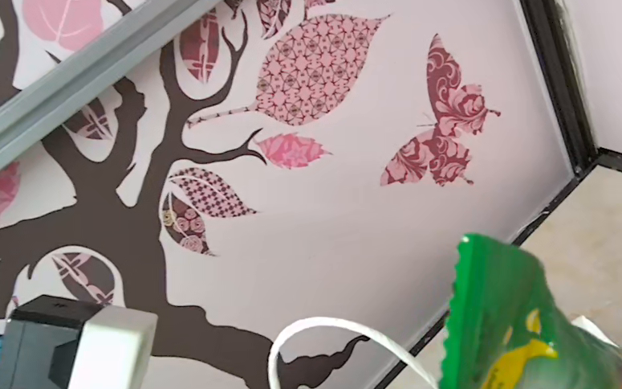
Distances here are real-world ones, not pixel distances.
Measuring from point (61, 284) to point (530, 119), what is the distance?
0.578 metres

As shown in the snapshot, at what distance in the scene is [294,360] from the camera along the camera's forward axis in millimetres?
663

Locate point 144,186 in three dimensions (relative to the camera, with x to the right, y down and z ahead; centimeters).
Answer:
(-15.0, -0.6, 54.7)

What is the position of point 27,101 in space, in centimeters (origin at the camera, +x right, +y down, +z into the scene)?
(-20.8, -6.4, 46.4)

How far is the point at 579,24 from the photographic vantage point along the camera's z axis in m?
0.642

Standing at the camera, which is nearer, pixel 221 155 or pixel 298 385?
pixel 221 155

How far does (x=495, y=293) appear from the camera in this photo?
0.090 metres

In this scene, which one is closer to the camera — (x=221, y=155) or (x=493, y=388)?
(x=493, y=388)

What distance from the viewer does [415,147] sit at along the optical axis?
0.650m

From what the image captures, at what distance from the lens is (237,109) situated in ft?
1.839

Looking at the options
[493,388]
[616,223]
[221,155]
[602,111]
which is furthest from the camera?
[602,111]

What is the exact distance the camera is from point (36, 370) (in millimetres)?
216

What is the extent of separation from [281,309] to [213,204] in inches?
5.68

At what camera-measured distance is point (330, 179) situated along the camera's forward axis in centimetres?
61.9

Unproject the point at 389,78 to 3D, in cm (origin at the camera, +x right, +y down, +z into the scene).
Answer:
(9.2, -12.3, 61.4)

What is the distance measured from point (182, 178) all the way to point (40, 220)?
0.394 feet

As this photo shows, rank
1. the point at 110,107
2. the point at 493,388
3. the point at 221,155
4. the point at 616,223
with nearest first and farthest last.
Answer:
1. the point at 493,388
2. the point at 110,107
3. the point at 221,155
4. the point at 616,223

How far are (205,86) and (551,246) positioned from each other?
439 millimetres

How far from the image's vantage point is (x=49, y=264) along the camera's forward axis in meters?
0.535

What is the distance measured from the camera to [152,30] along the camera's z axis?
1.593 feet

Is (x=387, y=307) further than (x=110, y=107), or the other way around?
(x=387, y=307)

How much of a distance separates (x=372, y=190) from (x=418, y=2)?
20.5cm

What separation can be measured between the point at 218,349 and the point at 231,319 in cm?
3.5
